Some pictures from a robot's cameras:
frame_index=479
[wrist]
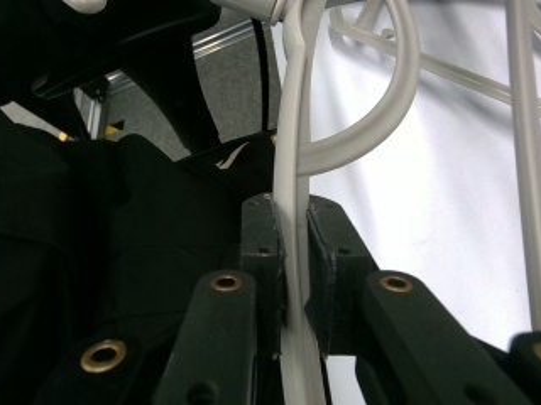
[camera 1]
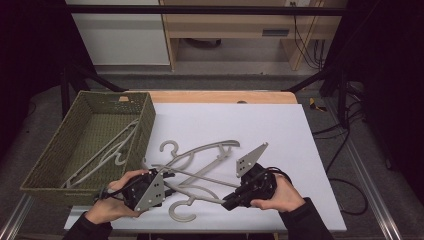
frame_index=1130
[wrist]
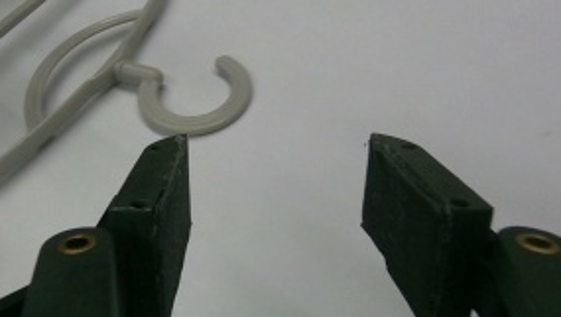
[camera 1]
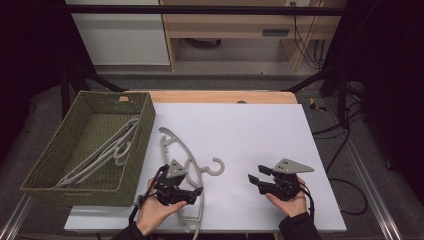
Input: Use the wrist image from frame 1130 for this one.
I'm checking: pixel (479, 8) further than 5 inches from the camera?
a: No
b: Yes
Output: b
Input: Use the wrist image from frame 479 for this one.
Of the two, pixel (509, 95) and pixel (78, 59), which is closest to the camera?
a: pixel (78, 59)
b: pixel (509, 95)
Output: b
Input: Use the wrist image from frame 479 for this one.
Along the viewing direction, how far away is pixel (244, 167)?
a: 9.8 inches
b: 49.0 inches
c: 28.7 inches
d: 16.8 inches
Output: d
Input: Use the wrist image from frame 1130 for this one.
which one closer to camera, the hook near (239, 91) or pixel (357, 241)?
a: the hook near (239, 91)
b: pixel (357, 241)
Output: b
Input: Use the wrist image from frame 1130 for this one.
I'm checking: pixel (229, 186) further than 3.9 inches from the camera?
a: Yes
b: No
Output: a
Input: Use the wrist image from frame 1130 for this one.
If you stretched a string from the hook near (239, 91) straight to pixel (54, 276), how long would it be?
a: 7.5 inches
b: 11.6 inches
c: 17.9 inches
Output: a
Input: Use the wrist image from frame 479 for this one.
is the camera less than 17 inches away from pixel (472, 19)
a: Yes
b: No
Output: a
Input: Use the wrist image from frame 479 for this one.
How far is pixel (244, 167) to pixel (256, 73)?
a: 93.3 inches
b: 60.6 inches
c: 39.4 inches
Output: c
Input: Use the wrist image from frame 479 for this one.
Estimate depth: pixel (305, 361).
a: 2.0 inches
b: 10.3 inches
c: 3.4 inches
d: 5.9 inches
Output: c
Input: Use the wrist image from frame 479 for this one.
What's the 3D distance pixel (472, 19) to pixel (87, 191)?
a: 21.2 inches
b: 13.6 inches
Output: b
